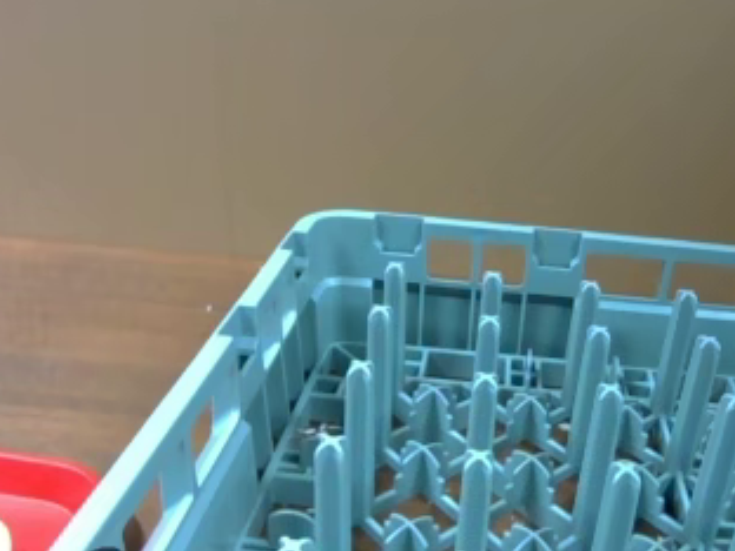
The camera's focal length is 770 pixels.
How much distance lies between point (396, 43) and point (363, 328), point to point?
(a) 11.0 cm
(b) 41.4 cm
(c) 21.3 cm
(d) 5.6 cm
Answer: c
How far does the camera sit from point (166, 323)?
(a) 26.1 cm
(b) 54.6 cm
Answer: b
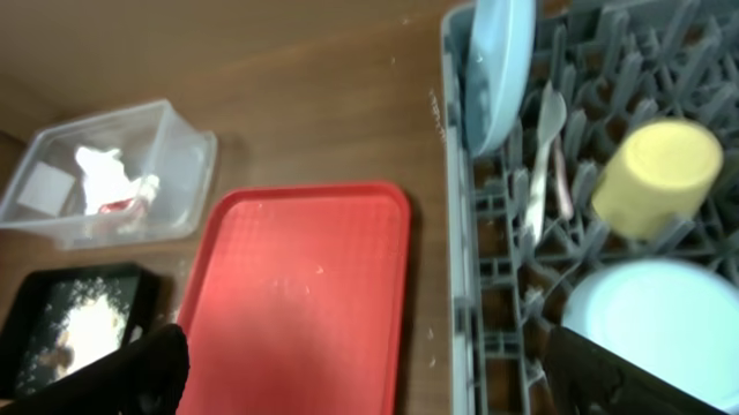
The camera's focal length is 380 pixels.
How much distance lies between point (328, 303) and the dishwasher rack at pixel (463, 241), point to point?
(a) 9.4 cm
(b) 18.0 cm
Answer: b
How far does the camera sit from point (517, 160)?
(a) 27.2 cm
(b) 38.4 cm
Answer: b
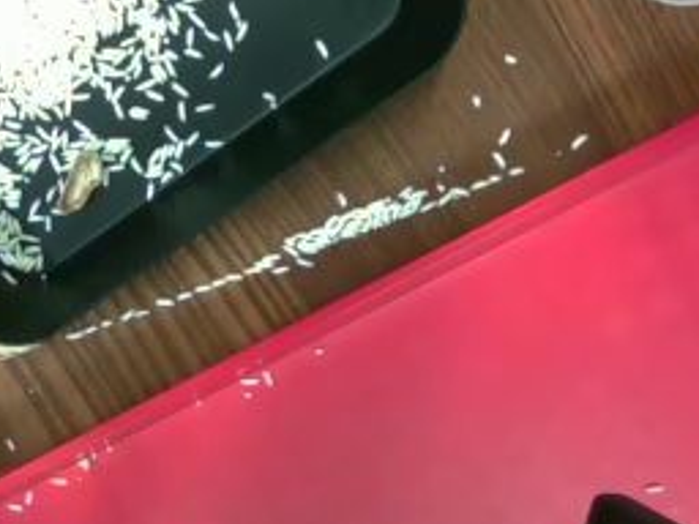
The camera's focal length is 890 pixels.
How much distance lies between point (369, 462) and point (462, 334), point to point?
(a) 6.1 cm
(b) 3.2 cm
Answer: a
How far does the camera sit from point (214, 45)?
(a) 41.9 cm
(b) 28.7 cm
(c) 89.0 cm
(d) 61.0 cm
Answer: b
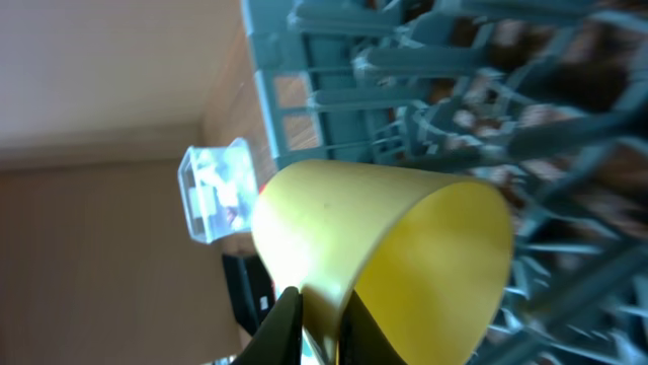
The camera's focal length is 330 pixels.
How much distance lies between point (274, 34) and point (308, 204), point to point?
(a) 4.1 cm
(b) 39.1 cm
(c) 8.7 cm
(d) 18.5 cm
Answer: d
How far does the camera sit from point (547, 51)?
(a) 143.2 cm
(b) 32.7 cm
(c) 15.6 cm
(d) 68.5 cm
Answer: c
